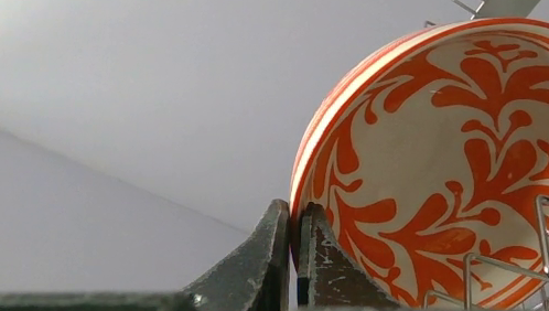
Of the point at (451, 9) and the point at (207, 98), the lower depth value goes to the point at (451, 9).
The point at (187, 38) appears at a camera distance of 524 mm.
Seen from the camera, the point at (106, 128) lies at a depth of 599 mm.
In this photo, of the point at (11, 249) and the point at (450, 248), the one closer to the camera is the point at (450, 248).
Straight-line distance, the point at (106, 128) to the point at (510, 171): 518 mm.
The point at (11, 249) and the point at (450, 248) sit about 488 mm from each other.
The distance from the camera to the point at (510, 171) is 173 mm.
